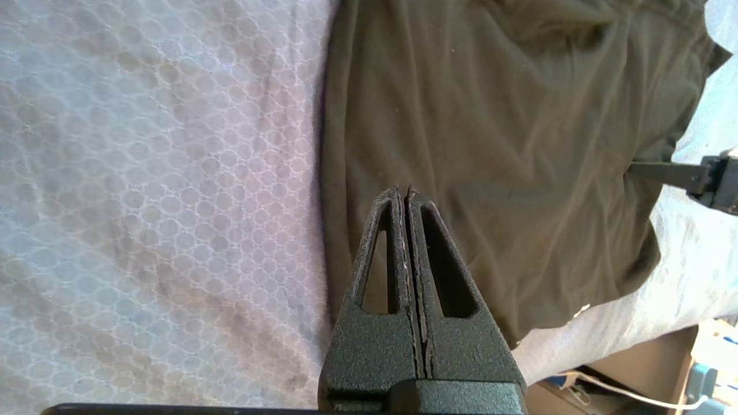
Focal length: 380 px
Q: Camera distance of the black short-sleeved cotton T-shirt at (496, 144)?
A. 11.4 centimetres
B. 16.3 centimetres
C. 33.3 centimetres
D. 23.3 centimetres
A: D
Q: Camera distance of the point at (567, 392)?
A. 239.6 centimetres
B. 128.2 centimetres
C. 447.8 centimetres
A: B
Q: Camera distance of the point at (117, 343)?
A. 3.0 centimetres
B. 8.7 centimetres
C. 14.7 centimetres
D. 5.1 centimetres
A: C
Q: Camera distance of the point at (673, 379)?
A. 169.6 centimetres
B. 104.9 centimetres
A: B
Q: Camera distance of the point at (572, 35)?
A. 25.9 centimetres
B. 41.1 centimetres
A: A
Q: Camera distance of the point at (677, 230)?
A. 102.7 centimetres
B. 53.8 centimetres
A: B
